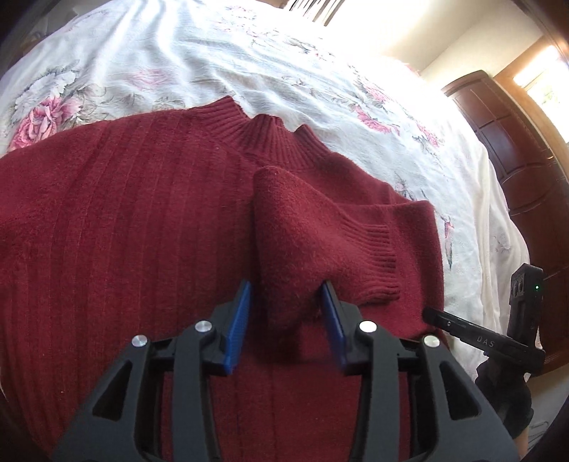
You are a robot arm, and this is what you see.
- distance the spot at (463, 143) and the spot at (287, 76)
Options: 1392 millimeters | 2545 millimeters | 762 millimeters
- 762 millimeters
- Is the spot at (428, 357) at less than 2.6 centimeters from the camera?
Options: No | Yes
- No
